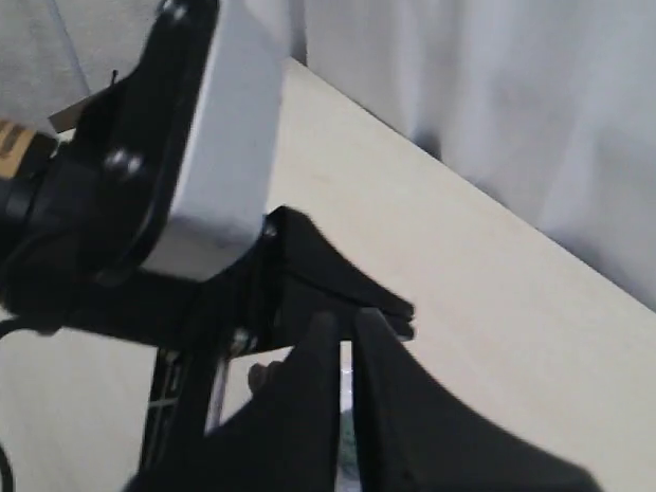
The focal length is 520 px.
1. How far back from the lens is the surface at [607, 413] in inches?
15 in
2. Work out how far the surface at [453, 199] is from the camera's viewpoint. Use inches.
21 in
3. ok so the surface at [247, 455] and the surface at [629, 161], which one is further away from the camera in this shot
The surface at [629, 161]
